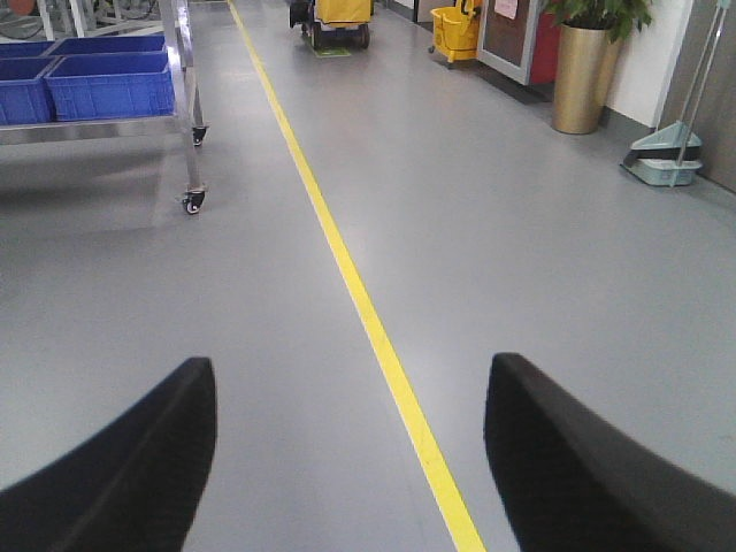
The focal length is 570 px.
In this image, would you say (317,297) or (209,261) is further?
(209,261)

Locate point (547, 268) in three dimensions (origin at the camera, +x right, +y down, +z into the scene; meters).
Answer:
(0.676, 0.066, 1.983)

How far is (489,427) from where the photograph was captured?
0.393 ft

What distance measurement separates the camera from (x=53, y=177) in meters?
2.586

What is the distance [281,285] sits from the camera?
188.2 cm

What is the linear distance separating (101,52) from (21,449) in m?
1.703

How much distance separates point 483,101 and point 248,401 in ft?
8.935

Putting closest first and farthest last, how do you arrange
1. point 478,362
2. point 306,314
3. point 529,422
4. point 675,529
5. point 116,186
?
1. point 675,529
2. point 529,422
3. point 478,362
4. point 306,314
5. point 116,186

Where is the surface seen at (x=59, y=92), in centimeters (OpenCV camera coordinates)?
(-105.4, -56.2, 204.2)

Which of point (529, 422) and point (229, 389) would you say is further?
point (229, 389)

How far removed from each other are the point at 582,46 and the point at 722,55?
0.655 m

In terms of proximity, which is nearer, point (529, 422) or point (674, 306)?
point (529, 422)

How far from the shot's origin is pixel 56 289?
6.093ft

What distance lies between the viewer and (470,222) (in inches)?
88.93

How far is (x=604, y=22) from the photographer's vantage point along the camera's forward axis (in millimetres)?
2837

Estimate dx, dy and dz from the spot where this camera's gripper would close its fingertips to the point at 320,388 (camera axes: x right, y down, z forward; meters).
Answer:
(-0.090, 0.334, 1.370)

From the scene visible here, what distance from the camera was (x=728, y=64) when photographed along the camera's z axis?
2.349 m

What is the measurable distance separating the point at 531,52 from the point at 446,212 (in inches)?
62.98

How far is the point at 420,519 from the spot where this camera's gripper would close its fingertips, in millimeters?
1190

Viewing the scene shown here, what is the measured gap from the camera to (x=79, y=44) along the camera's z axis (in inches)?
96.59

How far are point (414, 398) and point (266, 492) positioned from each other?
43.9cm

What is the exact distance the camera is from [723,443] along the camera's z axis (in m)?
1.347

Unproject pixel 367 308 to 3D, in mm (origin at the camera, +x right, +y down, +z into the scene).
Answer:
(41, 186, 1774)

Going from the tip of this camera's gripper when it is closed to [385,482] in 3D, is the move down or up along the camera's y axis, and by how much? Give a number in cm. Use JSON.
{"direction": "down", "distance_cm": 48.2}

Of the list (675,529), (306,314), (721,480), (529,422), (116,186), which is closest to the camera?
(675,529)

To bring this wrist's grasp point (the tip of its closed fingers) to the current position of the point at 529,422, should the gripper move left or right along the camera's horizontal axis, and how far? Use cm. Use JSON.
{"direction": "right", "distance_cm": 3.0}

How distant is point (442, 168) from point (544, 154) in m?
0.563
